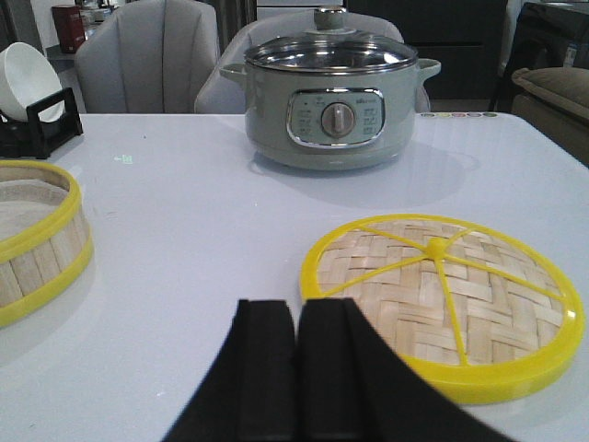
Q1. distance the spot at pixel (164, 39) and the spot at pixel (277, 118)
A) 112.5 centimeters
B) 54.5 centimeters
A1. A

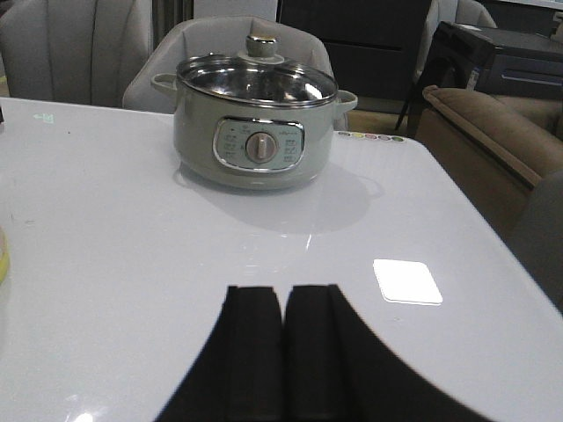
Q2. distance the spot at pixel (158, 307) and the spot at pixel (25, 352)
A) 7.0 centimeters
B) 11.2 centimeters
A2. B

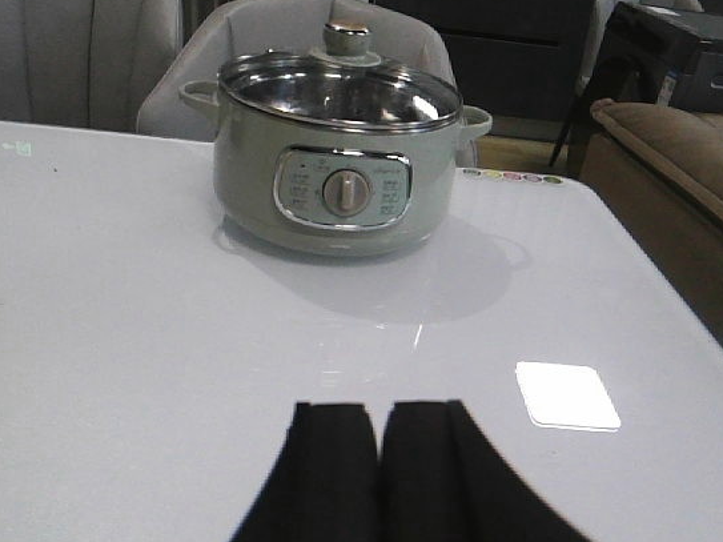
Q3. distance the spot at pixel (503, 353) and the spot at pixel (144, 197)
A) 41.0 centimeters
B) 18.6 centimeters
C) 27.6 centimeters
D) 12.5 centimeters
A3. A

